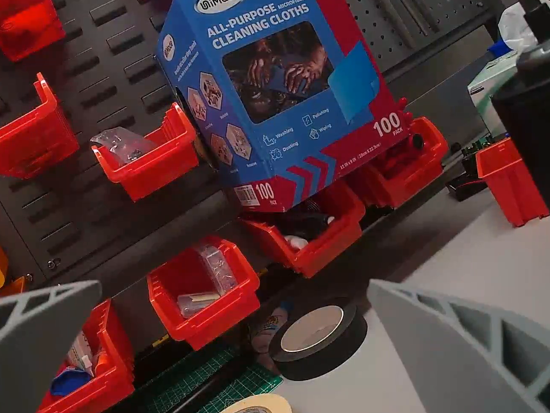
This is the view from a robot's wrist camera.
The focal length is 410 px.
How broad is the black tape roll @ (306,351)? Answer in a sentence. The estimated width of the black tape roll @ (306,351) is 10.5 cm.
